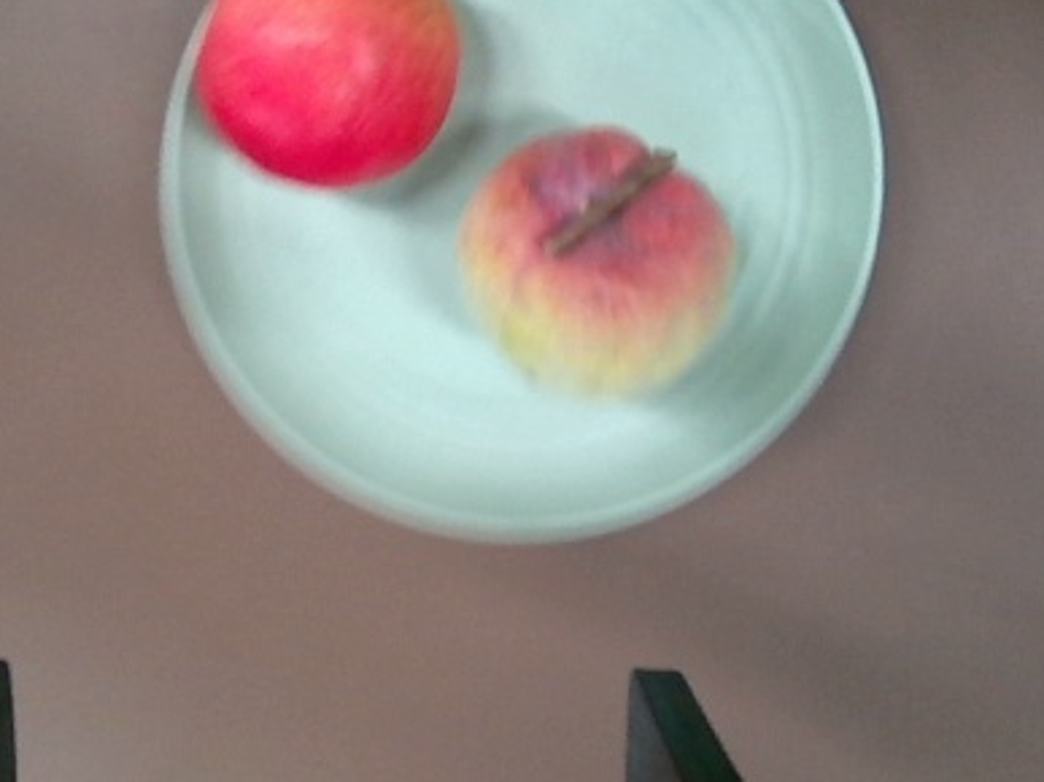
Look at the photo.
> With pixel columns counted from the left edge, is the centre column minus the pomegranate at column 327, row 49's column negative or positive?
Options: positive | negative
positive
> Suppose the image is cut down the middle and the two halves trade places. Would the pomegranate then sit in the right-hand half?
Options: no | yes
yes
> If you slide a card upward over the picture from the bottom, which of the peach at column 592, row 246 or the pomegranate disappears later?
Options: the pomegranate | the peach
the pomegranate
